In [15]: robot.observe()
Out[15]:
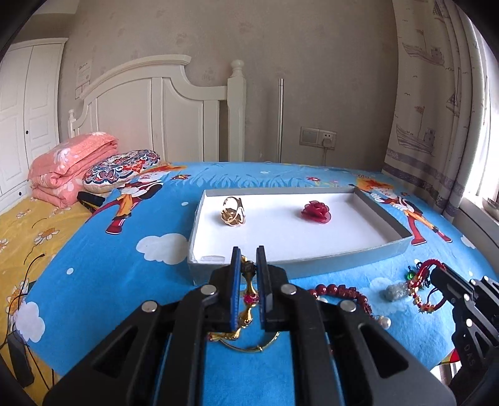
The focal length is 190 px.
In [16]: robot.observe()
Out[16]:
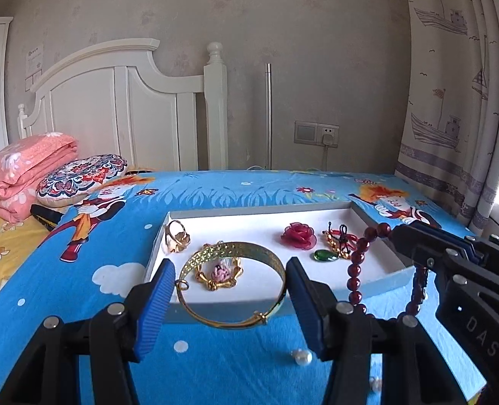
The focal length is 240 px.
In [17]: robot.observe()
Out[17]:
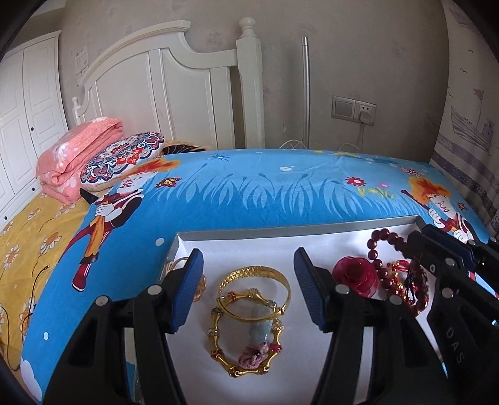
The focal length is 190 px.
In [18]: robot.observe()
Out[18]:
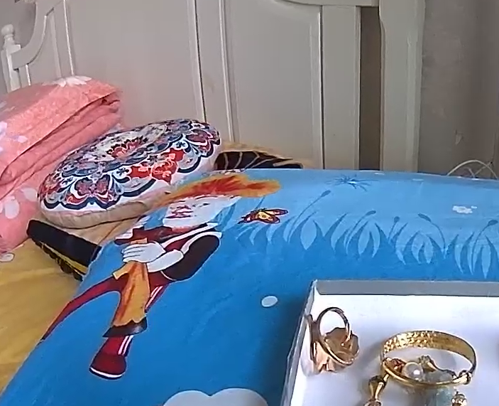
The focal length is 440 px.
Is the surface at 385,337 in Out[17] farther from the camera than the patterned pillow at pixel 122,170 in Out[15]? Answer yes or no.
no
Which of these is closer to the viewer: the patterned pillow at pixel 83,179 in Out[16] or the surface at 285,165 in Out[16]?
patterned pillow at pixel 83,179 in Out[16]
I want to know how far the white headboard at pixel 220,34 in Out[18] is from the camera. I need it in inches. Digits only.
38.8
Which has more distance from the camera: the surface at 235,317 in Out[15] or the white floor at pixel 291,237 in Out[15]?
white floor at pixel 291,237 in Out[15]
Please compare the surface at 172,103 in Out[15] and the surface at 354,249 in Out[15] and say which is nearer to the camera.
surface at 354,249 in Out[15]
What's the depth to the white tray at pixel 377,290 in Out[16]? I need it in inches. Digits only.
8.4
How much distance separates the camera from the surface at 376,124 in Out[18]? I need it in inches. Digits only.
34.6
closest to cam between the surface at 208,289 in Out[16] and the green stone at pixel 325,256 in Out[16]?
surface at 208,289 in Out[16]
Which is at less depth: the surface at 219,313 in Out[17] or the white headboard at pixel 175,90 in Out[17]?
surface at 219,313 in Out[17]
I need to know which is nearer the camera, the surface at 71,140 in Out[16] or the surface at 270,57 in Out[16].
surface at 270,57 in Out[16]
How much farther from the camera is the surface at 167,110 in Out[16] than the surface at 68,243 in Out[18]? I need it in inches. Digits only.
5.2
